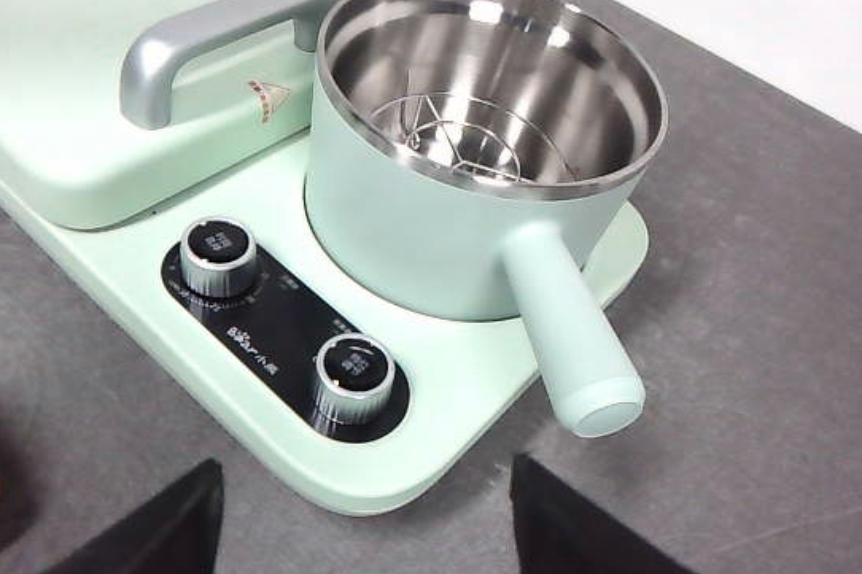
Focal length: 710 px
1. What's the straight-line gap from fingertip to the grill plate @ <83, 88>? Measure in m. Format: JSON
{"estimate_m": 0.297}
